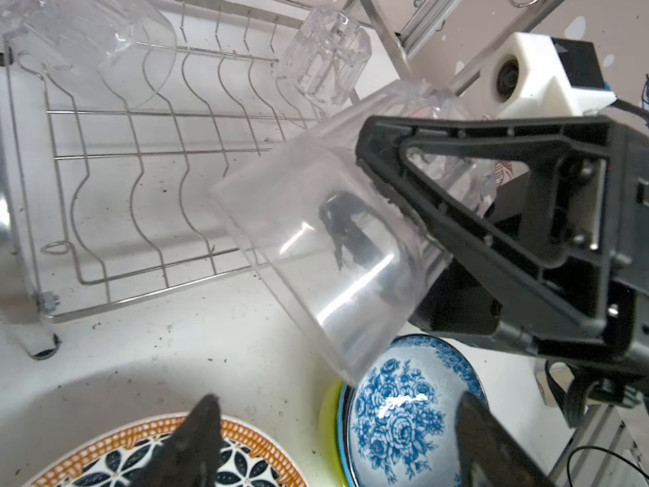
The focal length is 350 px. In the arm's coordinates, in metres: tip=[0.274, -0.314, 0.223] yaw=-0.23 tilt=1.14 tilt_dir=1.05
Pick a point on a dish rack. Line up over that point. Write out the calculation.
Dish rack: pixel (96, 230)
Spot straight below the gripper: (170, 440)
Gap right in the image ≈ -0.086 m
Gap up in the image ≈ 0.128 m
Image right, in the arm's axes = (cos(yaw), sin(yaw)) = (cos(-0.23), sin(-0.23)) = (0.974, -0.228)
Image up, in the arm's axes = (-sin(yaw), cos(yaw)) = (0.228, 0.974)
Move = gap right · image right + gap up · image up = -0.086 · (0.974, -0.228) + 0.128 · (0.228, 0.974) = (-0.055, 0.144) m
Target = tip + move = (0.274, -0.314) + (-0.055, 0.144) = (0.219, -0.170) m
Length of the move = √((-0.055)² + 0.144²) = 0.154 m
Lined up to begin with (within 0.02 m)? 0.154 ≥ 0.02, so no
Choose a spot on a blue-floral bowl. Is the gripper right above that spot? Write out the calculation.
Blue-floral bowl: pixel (398, 447)
Spot straight below the gripper: (170, 440)
Gap right in the image ≈ 0.165 m
Gap up in the image ≈ -0.004 m
Image right, in the arm's axes = (cos(yaw), sin(yaw)) = (cos(-0.23), sin(-0.23)) = (0.974, -0.228)
Image up, in the arm's axes = (-sin(yaw), cos(yaw)) = (0.228, 0.974)
Move = gap right · image right + gap up · image up = 0.165 · (0.974, -0.228) + (-0.004) · (0.228, 0.974) = (0.160, -0.042) m
Target = tip + move = (0.274, -0.314) + (0.160, -0.042) = (0.434, -0.356) m
Length of the move = √(0.160² + (-0.042)²) = 0.165 m
Lined up (within 0.02 m)? 0.165 ≥ 0.02, so no
